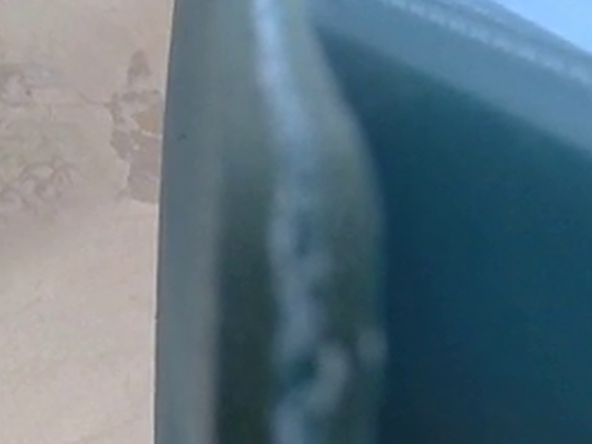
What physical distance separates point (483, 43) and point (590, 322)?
0.023 metres

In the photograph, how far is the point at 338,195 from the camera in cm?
5.7

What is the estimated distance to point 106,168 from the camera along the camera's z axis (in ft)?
1.430

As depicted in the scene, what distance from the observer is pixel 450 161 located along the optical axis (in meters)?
0.070

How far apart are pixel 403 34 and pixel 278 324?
29 millimetres

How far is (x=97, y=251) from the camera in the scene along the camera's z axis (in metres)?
0.397

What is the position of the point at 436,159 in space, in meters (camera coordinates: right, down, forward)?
(0.011, -0.005, 0.070)

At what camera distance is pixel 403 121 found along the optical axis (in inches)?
2.80

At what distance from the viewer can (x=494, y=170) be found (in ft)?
0.225

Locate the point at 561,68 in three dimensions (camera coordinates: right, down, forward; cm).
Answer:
(2.0, -1.2, 6.9)

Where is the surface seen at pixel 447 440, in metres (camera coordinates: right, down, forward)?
(0.013, 0.019, 0.075)

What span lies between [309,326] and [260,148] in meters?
0.012

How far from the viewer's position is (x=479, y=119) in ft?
0.225

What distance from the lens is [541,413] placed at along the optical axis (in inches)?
2.79

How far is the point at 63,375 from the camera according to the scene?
343 millimetres
